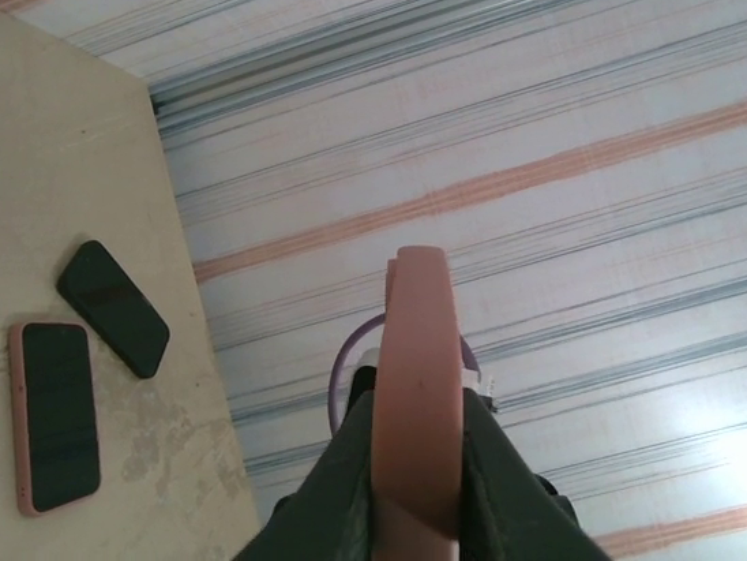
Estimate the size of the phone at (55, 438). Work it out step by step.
True span ≈ 14.4 cm
Edges: (50, 324), (59, 505)
Apparent span = √((59 - 50)² + (505 - 324)²) = 181 px
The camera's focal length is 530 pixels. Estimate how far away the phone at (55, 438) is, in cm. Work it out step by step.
Depth = focal length · true span / apparent span = 530 · 14.4 / 181 = 42.2 cm
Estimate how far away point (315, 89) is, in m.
0.782
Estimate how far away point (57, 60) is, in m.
0.571
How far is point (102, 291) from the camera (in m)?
0.527
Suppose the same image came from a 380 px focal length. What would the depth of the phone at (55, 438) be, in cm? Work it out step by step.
Depth = focal length · true span / apparent span = 380 · 14.4 / 181 = 30.2 cm
